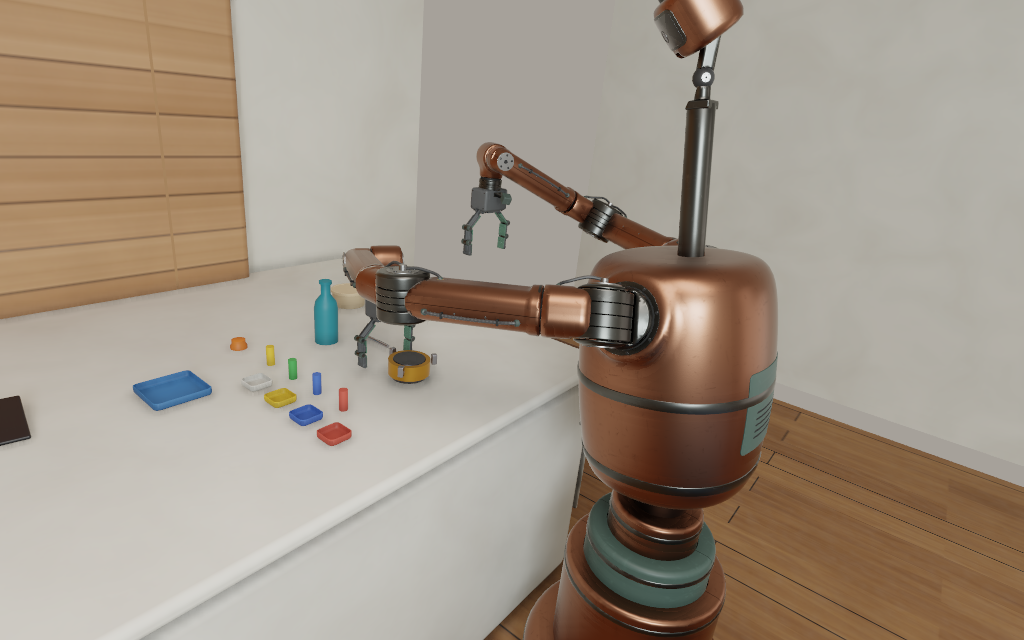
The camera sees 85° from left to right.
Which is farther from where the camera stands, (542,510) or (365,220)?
(365,220)

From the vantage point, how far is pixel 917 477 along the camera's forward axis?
8.683 ft

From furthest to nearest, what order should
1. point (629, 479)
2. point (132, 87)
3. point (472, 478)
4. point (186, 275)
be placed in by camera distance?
1. point (186, 275)
2. point (132, 87)
3. point (472, 478)
4. point (629, 479)

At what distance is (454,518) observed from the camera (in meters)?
1.28

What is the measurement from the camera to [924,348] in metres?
2.99

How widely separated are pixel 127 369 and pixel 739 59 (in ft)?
11.00

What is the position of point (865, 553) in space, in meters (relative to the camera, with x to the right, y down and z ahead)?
(1.340, 0.885, 2.118)

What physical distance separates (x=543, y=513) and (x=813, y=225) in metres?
2.49

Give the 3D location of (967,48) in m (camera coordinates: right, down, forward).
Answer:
(2.141, -1.276, 2.626)

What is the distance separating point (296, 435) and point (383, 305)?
35.0 cm

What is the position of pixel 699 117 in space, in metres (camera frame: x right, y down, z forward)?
(0.342, -0.369, 1.019)

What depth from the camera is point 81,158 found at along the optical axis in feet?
5.05

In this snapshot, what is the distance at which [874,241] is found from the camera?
9.916 ft

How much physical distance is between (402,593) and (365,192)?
169.5cm

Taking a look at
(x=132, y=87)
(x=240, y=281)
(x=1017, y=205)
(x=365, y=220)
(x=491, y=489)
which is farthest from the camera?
(x=1017, y=205)

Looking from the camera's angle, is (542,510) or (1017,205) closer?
(542,510)

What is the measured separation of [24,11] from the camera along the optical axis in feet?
4.49

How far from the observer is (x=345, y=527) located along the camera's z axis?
1.01 m

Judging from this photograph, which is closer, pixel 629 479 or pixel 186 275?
pixel 629 479

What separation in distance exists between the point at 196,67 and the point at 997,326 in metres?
3.63

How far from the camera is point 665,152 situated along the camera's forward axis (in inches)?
142.55

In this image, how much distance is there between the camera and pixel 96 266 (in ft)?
5.39

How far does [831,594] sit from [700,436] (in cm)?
138.3
